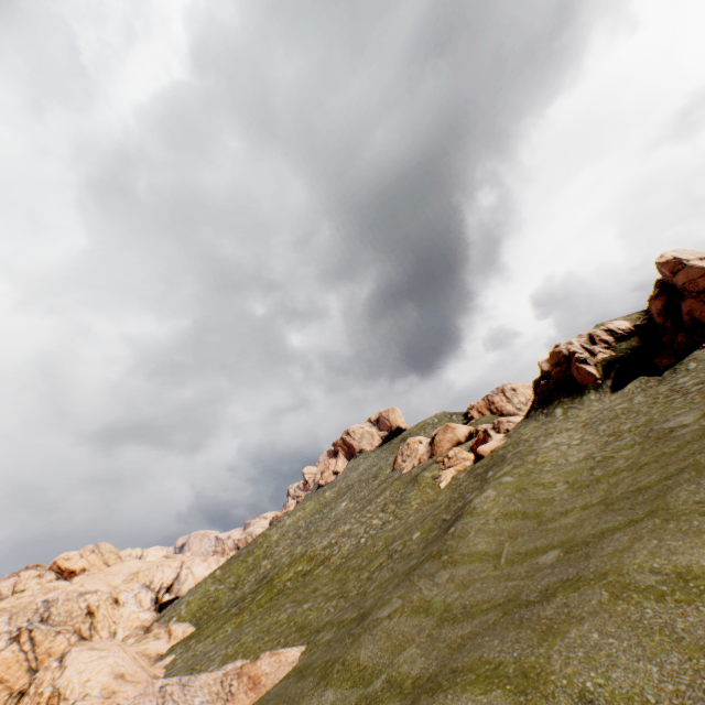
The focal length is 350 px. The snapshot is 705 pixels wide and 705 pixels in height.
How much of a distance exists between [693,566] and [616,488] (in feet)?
26.5

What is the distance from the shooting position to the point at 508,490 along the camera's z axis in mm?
19141

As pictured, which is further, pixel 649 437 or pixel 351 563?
pixel 351 563

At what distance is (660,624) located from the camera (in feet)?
18.0

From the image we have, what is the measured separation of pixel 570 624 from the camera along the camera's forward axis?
6391 mm

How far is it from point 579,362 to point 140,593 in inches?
3454

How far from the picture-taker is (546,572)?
963 centimetres

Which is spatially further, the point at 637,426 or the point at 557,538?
the point at 637,426

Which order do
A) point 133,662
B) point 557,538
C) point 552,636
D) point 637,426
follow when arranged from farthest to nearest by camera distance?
point 133,662 > point 637,426 > point 557,538 > point 552,636

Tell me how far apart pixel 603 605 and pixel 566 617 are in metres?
0.70

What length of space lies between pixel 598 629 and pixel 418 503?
44.7 metres

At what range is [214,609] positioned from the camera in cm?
5769

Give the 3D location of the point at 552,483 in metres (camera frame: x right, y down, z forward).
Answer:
(10.15, 6.63, 17.89)

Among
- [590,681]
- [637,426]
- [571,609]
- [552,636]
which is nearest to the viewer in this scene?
[590,681]

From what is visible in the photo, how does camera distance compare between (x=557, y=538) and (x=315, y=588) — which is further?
(x=315, y=588)

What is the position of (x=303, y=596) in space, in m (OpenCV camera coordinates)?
(-4.02, 20.00, 28.89)

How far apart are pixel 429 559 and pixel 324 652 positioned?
5768 millimetres

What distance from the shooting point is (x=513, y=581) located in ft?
35.0

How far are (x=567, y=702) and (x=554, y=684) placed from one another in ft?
1.22

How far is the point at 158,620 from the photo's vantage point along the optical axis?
6303 cm

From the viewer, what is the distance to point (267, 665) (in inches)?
649

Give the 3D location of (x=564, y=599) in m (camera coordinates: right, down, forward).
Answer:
(4.43, 5.17, 7.37)

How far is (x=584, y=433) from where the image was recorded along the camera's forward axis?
2352cm
